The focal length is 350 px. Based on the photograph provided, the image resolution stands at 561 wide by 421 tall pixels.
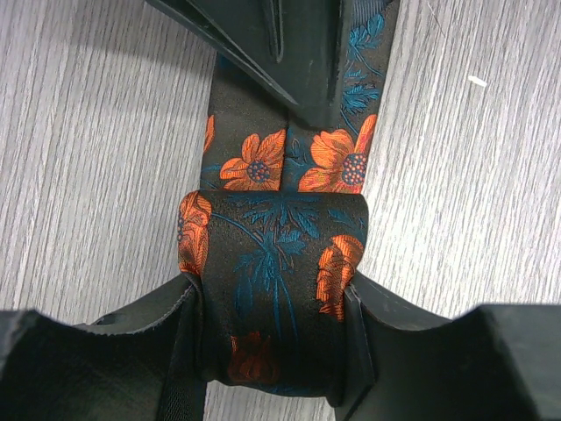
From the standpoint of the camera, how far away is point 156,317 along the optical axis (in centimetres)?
7.7

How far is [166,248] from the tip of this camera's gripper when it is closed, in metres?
0.049

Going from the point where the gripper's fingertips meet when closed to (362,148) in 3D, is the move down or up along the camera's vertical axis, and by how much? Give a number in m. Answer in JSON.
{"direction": "up", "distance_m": 0.046}

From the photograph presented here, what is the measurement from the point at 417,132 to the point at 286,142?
0.198 feet

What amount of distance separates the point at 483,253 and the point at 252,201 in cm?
11.5

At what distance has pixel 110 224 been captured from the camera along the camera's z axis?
0.156m

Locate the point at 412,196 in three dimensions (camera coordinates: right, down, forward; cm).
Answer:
(5.9, -0.7, 15.5)

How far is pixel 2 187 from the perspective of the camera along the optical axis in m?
0.157

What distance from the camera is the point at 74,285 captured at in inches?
6.16

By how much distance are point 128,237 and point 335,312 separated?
10.3 cm

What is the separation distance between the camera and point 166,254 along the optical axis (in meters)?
0.156

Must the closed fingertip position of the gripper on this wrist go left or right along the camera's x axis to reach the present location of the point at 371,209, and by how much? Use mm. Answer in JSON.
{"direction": "right", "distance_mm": 44}

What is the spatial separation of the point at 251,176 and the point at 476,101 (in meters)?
0.108

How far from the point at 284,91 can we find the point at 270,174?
37 mm

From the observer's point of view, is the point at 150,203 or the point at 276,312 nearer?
the point at 276,312

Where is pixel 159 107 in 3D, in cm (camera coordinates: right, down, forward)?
(-5.6, -4.8, 15.6)

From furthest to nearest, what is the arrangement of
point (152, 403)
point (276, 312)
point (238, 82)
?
point (238, 82) → point (276, 312) → point (152, 403)

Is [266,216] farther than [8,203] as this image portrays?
No

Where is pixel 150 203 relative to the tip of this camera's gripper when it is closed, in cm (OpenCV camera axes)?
(-5.6, -2.2, 0.7)

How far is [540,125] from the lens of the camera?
0.509ft

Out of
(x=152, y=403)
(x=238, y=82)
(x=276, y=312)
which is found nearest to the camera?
(x=152, y=403)

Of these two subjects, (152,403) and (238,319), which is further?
(238,319)

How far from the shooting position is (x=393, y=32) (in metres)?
0.149

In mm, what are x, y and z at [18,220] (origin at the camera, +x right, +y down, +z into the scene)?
(-121, 4, 157)

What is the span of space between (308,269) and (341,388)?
0.127 feet

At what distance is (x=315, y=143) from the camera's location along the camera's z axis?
0.147m

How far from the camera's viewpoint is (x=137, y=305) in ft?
0.282
